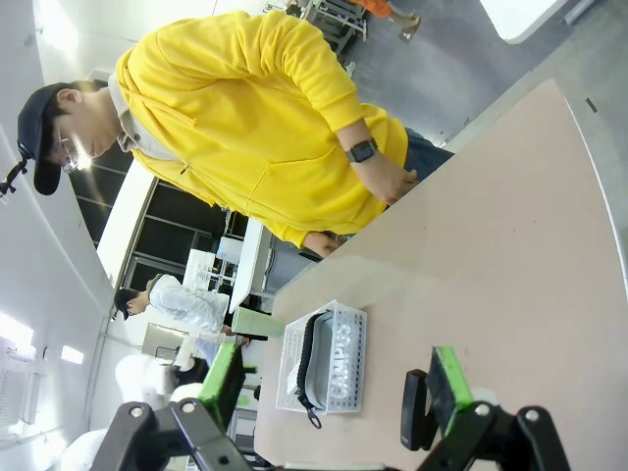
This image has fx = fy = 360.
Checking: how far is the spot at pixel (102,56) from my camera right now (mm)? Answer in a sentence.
The camera sees the spot at pixel (102,56) at a depth of 3302 mm.
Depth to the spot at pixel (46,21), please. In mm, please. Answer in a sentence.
From the lens, the spot at pixel (46,21) is about 2327 mm away.
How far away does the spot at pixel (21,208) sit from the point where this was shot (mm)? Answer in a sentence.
From the lens, the spot at pixel (21,208) is about 2063 mm away.
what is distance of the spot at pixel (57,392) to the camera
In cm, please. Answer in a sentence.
The spot at pixel (57,392) lies at roughly 275.6 cm from the camera.
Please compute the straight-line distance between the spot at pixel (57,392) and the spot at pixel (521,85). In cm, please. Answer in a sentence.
A string stretched from the spot at pixel (57,392) to the spot at pixel (521,85) would measure 458.6 cm.
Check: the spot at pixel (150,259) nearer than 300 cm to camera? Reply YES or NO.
NO
